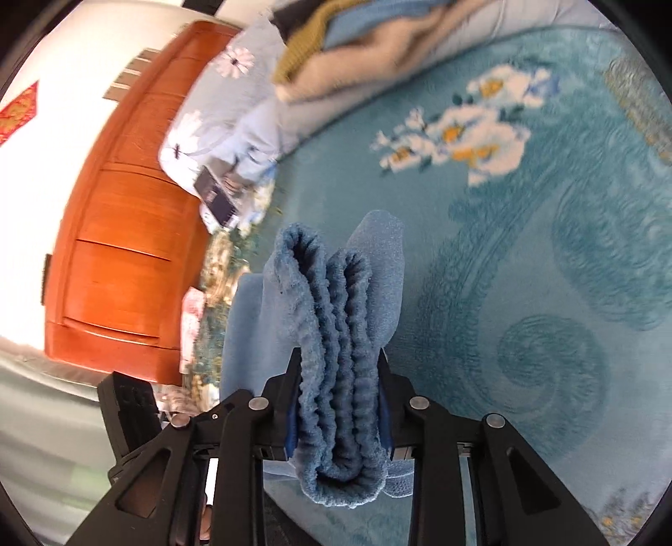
**As seen in the photo, which lies farther from the camera: the orange wooden headboard at x=125, y=234 or the pale floral quilt at x=227, y=125?**
the orange wooden headboard

**If I'm looking through this camera, how far away is the phone at x=216, y=198? [millimetres]**
around 494 millimeters

**What's the range from the camera to the point at x=390, y=90? [millimetres]**
around 236 millimeters

**What's the distance from my viewpoint to the point at x=345, y=223? [millimetres]**
around 234 millimeters

**Guess how far the point at x=149, y=360 is from the lens. [millimetres]**
around 645 millimeters

**What depth would a depth sensor at the camera report for the point at x=239, y=262? [millimetres]**
around 433 millimeters

**How far is it from the pale floral quilt at x=227, y=125 over to the orange wooden headboard at x=125, y=234? [millimetres]**
around 492 millimeters

**Which of the point at x=506, y=277 or the point at x=267, y=72 is the shorter distance from the camera?**
the point at x=506, y=277

